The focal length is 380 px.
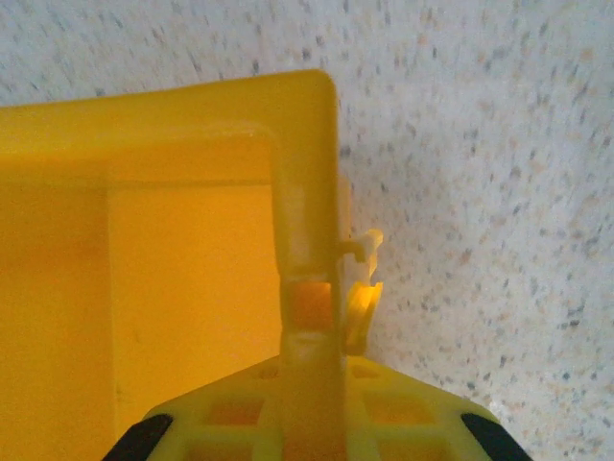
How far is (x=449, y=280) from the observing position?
140 millimetres

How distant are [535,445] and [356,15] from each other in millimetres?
174

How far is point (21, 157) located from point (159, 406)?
51 millimetres

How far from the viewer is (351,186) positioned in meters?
0.142

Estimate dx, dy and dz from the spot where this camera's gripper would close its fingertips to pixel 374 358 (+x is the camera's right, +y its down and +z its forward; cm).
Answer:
(2.6, 1.6, 6.0)

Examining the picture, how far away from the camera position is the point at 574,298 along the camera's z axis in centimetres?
13.1

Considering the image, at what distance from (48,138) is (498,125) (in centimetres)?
12.8

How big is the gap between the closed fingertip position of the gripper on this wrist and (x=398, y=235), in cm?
6.8

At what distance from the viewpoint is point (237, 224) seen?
140 millimetres

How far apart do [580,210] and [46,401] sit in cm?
19.5

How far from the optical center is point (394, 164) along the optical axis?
0.137 metres

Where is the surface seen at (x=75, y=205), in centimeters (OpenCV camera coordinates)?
(-8.7, -1.1, 13.8)

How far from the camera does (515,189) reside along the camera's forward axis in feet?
0.424

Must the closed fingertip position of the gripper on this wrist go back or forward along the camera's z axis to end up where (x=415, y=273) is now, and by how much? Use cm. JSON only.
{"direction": "forward", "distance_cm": 5.0}

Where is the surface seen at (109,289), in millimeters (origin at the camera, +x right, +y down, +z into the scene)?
(-82, 23, 154)

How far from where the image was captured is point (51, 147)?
6.5cm

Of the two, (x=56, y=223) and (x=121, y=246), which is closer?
(x=56, y=223)

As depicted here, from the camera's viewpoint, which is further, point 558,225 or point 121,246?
point 121,246

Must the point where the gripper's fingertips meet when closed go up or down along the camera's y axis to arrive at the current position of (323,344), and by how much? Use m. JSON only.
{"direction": "up", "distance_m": 0.018}

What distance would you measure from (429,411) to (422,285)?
0.268 ft

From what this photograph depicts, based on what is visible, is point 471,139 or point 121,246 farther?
point 121,246

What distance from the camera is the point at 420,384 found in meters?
0.073

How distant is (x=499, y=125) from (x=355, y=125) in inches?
1.93

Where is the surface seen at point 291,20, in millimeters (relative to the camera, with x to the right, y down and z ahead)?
(-6, -78, 137)

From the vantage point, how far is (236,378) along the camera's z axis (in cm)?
7.6
